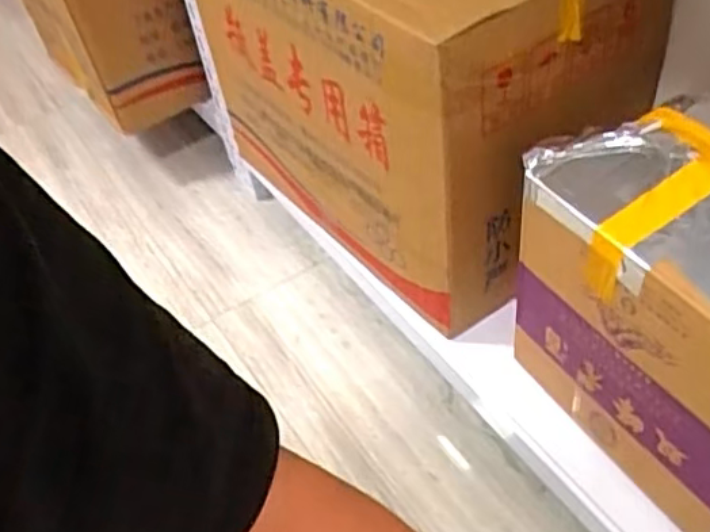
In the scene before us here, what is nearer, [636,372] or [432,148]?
[636,372]

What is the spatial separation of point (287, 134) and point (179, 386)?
3.072ft

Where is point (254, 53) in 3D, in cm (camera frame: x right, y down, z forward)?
(-14.2, -30.4, 117.4)

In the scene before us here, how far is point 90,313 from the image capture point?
0.272 metres

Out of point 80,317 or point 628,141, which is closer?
point 80,317

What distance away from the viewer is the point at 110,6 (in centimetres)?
140.0

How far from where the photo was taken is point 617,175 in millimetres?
841

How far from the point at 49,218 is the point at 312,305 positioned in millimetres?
1150

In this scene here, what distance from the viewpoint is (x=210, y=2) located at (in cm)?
121.2

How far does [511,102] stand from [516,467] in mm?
520

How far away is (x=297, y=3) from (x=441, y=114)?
0.243 meters

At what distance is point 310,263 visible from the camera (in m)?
1.462

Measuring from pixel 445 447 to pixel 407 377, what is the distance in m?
0.140

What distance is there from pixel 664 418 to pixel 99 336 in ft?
2.265

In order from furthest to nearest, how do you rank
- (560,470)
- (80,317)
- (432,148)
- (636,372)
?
(560,470) > (432,148) > (636,372) > (80,317)

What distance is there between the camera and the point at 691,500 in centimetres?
82.5

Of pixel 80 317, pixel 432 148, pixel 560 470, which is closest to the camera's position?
pixel 80 317

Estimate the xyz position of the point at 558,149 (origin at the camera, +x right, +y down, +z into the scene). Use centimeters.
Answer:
(22.6, -12.8, 87.1)

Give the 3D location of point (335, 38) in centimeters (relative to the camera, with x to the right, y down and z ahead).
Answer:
(-2.1, -26.6, 95.3)

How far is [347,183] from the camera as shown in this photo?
1.126m

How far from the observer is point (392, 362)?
51.21 inches

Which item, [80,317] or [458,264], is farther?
[458,264]

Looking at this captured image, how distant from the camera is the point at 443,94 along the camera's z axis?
2.835 ft
